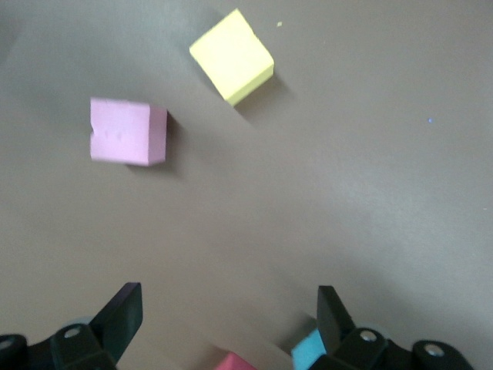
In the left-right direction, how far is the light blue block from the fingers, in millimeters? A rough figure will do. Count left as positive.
-88
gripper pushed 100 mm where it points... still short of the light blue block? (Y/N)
Y
